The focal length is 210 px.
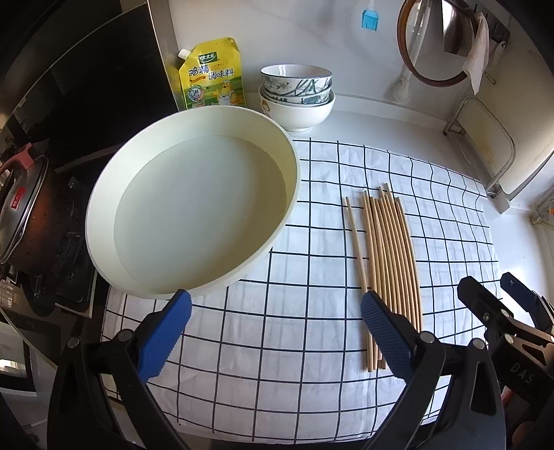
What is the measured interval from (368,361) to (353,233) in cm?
16.9

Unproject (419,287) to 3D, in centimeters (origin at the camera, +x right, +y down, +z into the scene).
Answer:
(19.6, 7.6, 23.8)

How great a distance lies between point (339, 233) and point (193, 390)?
0.904 feet

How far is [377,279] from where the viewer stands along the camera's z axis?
244 mm

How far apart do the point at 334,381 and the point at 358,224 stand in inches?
8.24

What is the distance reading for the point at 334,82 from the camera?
1.189ft

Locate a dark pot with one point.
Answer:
(24, 214)

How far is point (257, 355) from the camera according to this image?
20.9 cm

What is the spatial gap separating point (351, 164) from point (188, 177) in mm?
259

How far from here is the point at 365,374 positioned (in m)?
0.20

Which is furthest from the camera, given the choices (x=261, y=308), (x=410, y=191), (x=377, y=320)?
(x=410, y=191)

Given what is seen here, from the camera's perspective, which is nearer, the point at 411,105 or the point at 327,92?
the point at 327,92

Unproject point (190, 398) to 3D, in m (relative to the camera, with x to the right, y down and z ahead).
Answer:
(-0.102, 0.196, 0.177)

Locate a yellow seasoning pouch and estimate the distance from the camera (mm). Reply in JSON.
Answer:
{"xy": [211, 74], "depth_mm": 320}

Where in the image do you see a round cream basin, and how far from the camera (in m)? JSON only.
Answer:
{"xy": [194, 207], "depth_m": 0.264}

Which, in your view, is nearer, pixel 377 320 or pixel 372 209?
pixel 377 320

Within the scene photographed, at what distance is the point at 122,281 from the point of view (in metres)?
0.18

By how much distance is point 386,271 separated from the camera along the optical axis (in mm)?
249

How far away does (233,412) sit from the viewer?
0.17m

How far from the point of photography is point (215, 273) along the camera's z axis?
22.5 centimetres
